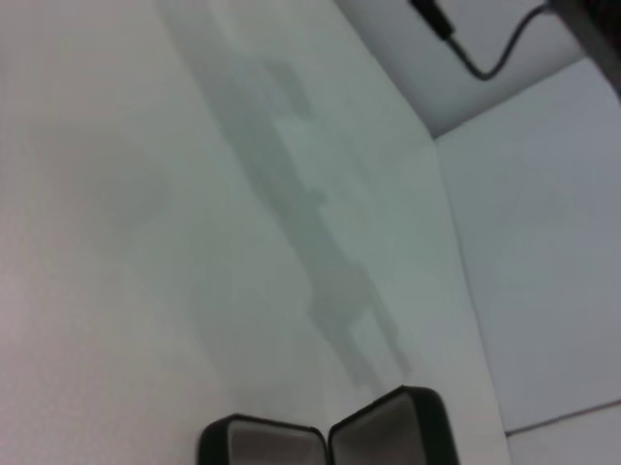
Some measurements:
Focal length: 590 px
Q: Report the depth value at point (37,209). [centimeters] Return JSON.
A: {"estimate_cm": 19.4}
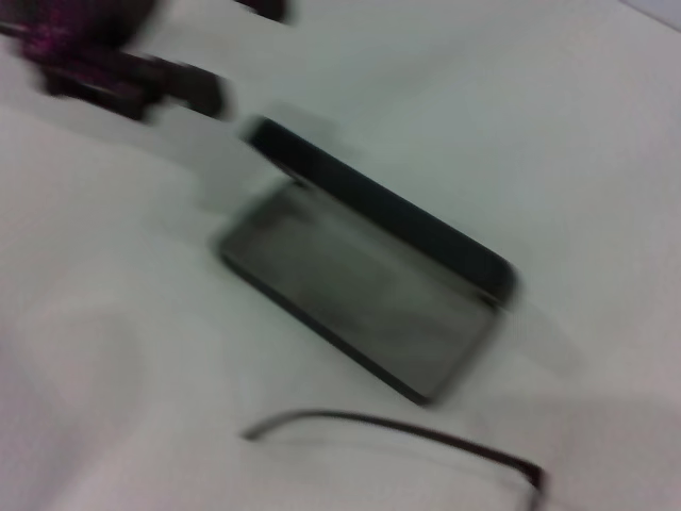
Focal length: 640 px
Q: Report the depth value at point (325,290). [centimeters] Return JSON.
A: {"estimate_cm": 34.4}
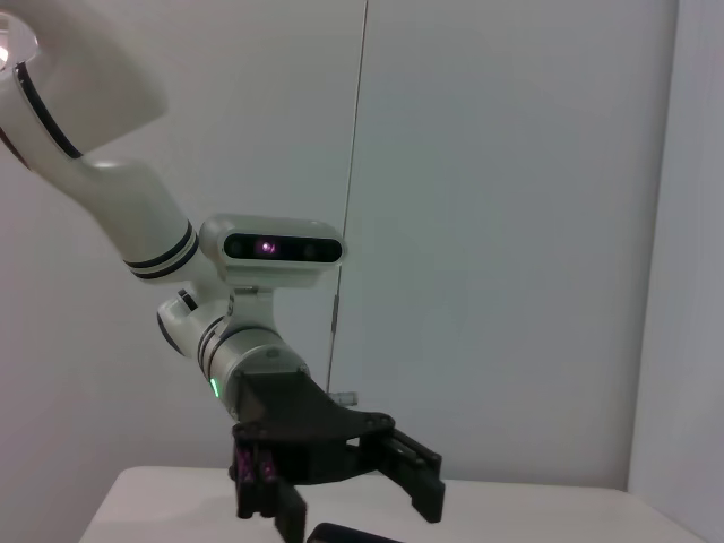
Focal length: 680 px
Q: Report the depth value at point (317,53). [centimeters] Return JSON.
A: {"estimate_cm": 68.3}
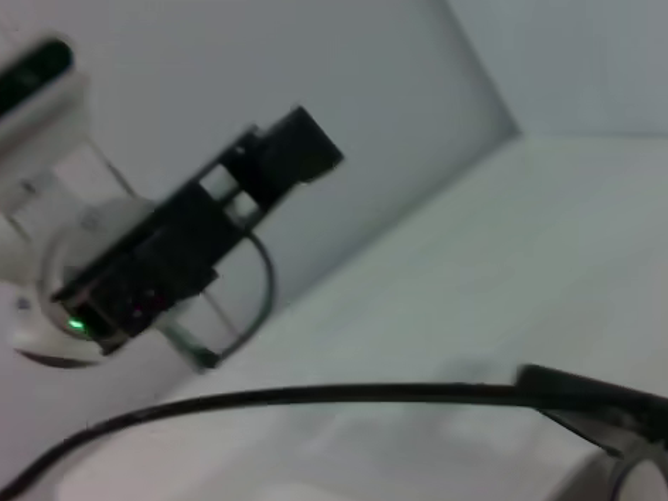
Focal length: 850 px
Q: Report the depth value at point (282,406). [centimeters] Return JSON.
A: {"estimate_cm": 59.6}
